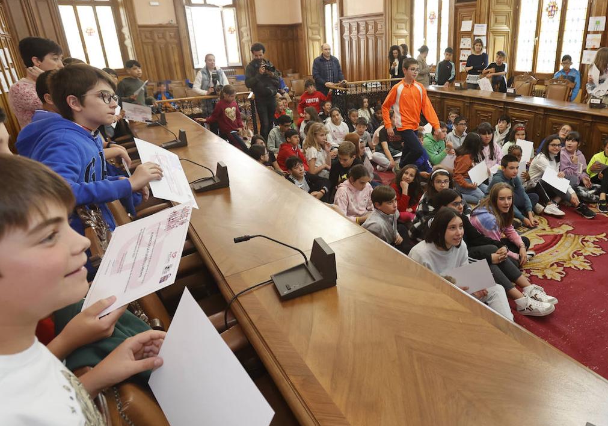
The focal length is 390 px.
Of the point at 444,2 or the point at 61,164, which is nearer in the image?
the point at 61,164

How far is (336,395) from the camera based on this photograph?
82 cm

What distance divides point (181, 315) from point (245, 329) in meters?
0.33

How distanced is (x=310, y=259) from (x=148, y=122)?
3.31 metres

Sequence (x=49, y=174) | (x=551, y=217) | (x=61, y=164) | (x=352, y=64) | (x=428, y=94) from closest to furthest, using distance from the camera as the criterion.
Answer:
1. (x=49, y=174)
2. (x=61, y=164)
3. (x=551, y=217)
4. (x=428, y=94)
5. (x=352, y=64)

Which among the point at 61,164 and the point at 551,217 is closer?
the point at 61,164

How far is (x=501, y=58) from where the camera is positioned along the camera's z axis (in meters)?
6.00

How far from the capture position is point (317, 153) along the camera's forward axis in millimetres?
3949

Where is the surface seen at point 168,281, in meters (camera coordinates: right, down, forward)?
(-0.29, 0.15, 0.84)

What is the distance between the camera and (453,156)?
14.0 feet

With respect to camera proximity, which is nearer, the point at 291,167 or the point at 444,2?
the point at 291,167

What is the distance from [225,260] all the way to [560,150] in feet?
12.3

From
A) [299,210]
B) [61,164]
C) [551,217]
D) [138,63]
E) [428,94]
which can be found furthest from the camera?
[428,94]

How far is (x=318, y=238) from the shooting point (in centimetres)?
123

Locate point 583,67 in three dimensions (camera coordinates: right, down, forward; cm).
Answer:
(437, -227, 602)

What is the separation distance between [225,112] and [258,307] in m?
3.69

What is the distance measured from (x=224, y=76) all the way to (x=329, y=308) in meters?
5.97

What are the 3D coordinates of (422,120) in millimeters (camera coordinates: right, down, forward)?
(1859, -1457, 6103)

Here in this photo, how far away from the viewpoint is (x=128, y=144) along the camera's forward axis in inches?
138

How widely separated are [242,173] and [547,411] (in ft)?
6.15

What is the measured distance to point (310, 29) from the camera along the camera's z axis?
10.9 meters

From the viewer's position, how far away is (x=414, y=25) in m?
8.48

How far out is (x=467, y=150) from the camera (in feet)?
12.1
